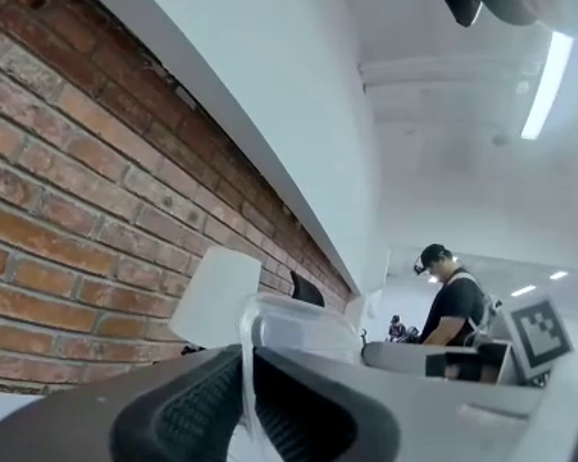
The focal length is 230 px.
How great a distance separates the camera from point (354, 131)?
1438 millimetres

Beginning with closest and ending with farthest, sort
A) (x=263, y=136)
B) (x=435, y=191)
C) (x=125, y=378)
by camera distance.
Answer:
(x=125, y=378) < (x=263, y=136) < (x=435, y=191)

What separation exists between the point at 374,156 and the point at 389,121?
0.447 meters

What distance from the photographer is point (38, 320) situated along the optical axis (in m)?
0.231

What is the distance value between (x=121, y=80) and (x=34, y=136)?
0.661 ft

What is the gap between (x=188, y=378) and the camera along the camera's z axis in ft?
0.234

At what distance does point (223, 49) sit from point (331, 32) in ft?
3.157

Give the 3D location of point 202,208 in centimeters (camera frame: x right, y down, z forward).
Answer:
(-22.3, -6.1, 56.6)

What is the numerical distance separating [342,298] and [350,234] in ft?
3.409

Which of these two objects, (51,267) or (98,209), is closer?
(51,267)

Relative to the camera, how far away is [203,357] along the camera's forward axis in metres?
0.090

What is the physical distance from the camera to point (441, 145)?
97.34 inches

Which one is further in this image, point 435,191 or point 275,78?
point 435,191

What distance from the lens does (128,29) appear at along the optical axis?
30.8cm

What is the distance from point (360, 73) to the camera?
1590 mm

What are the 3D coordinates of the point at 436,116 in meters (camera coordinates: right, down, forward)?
(1.514, -1.118, 2.075)

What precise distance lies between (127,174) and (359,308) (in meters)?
2.702

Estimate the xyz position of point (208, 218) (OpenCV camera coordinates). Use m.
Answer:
(-0.215, -0.034, 0.589)

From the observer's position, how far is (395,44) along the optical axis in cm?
155.4

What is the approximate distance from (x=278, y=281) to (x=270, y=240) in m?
0.214

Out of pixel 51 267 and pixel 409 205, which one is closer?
pixel 51 267

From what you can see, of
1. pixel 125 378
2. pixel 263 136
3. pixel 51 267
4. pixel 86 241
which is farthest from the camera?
pixel 263 136

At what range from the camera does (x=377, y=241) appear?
2889 millimetres
